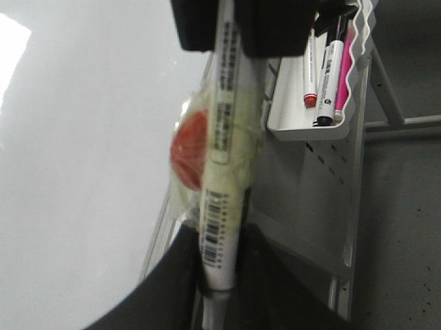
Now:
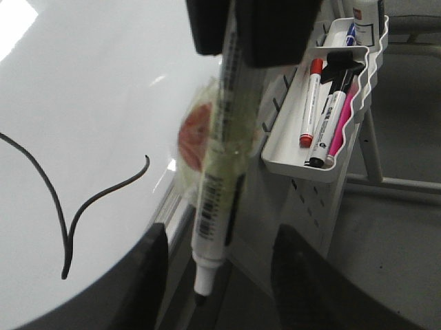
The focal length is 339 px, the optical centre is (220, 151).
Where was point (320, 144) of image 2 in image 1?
[324, 101]
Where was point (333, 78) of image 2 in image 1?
[327, 29]
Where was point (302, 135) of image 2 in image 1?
[305, 96]
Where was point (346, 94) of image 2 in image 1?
[343, 42]
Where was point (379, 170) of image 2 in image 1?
[399, 113]
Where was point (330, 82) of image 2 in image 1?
[325, 33]
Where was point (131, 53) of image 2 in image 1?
[103, 52]
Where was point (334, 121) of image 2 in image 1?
[335, 73]
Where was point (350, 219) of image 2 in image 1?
[378, 168]
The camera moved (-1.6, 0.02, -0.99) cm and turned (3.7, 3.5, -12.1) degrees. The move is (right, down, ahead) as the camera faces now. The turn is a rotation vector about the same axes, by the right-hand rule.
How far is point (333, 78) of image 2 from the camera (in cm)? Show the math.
Same point in image 1: (327, 29)
Lens distortion: small
Corrected for the turn = (327, 29) rotated by (-3.7, -3.5, 12.1) degrees = (323, 77)
Shift in x = 323 - 333 = -10 px
Pixels from centre = 323 - 220 = 103 px
Depth = (focal length * move right - pixels from centre * move ahead) / shift = (339 * (-1.6) - 103 * (-0.99)) / (-10) = (-542.4 - (-101.97)) / (-10) = -440.43 / (-10) = 44.0 cm
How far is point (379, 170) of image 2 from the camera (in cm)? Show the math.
Same point in image 1: (399, 113)
Lens distortion: small
Corrected for the turn = (399, 113) rotated by (-3.7, -3.5, 12.1) degrees = (375, 171)
Shift in x = 375 - 379 = -4 px, too small to triangulate
Depth ≈ 93.9 cm
